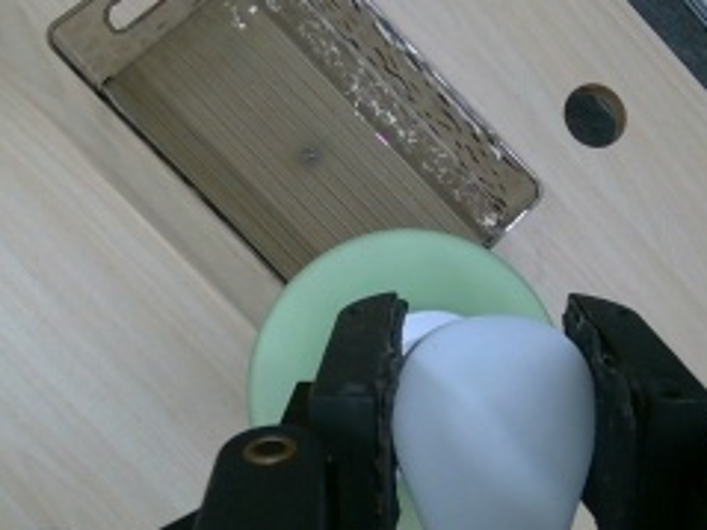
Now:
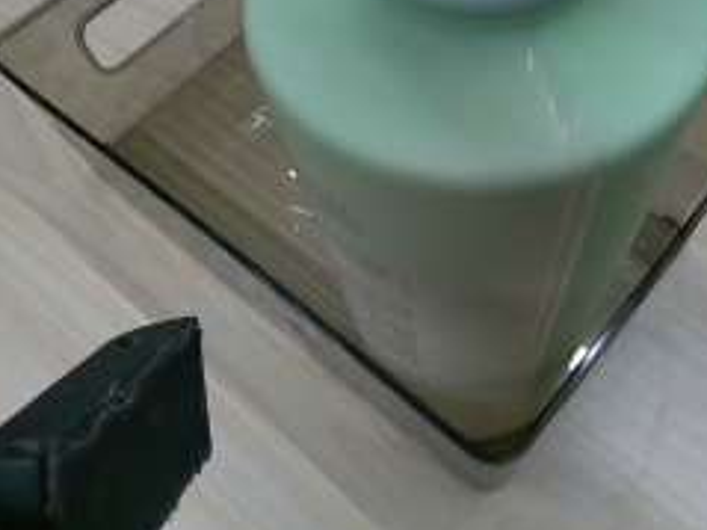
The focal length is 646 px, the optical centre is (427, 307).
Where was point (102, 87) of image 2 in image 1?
[113, 40]
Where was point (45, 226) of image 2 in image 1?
[65, 138]
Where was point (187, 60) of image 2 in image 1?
[175, 15]
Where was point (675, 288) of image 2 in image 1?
[491, 252]
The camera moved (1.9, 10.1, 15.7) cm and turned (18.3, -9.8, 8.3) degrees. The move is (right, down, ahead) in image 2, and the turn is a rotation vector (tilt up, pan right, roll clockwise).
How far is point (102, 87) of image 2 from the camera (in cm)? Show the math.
Same point in image 1: (113, 40)
Lens distortion: small
With the camera's turn undone = (113, 40) rotated by (-18.3, 9.8, -8.3) degrees = (239, 303)
Shift in y = 303 - 87 = 216 px
Pixels from centre = 303 - 307 = -4 px
Depth = (focal length * move down - pixels from centre * move ahead) / shift = (646 * 10.1 - (-4) * 15.7) / 216 = (6524.6 - (-62.8)) / 216 = 6587.4 / 216 = 30.5 cm
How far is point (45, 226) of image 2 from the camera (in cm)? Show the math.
Same point in image 1: (65, 138)
Lens distortion: small
With the camera's turn undone = (65, 138) rotated by (-18.3, 9.8, -8.3) degrees = (200, 394)
Shift in y = 394 - 226 = 168 px
Pixels from centre = 394 - 307 = 87 px
Depth = (focal length * move down - pixels from centre * move ahead) / shift = (646 * 10.1 - 87 * 15.7) / 168 = (6524.6 - 1365.9) / 168 = 5158.7 / 168 = 30.7 cm
